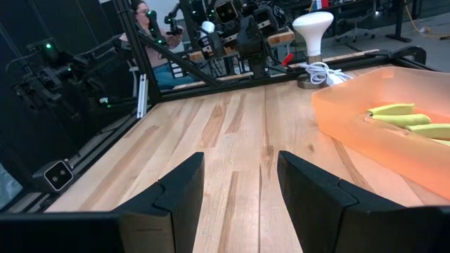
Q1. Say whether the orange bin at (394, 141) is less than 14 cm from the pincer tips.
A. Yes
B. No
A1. B.

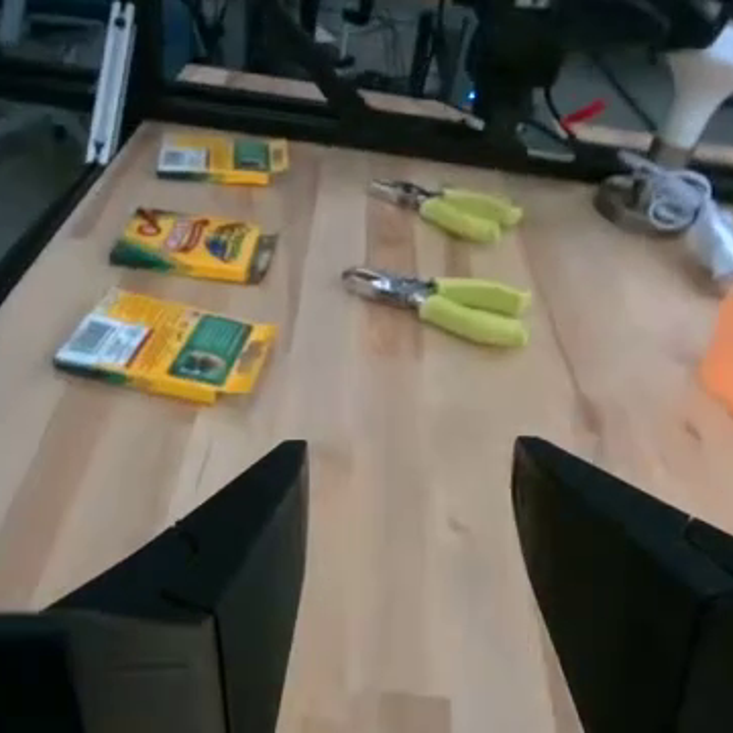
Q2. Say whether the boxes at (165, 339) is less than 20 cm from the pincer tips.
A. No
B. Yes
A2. A.

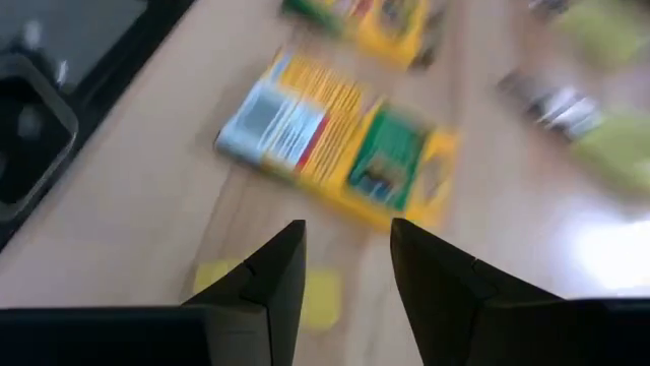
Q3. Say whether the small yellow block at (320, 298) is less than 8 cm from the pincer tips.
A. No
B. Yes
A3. B.

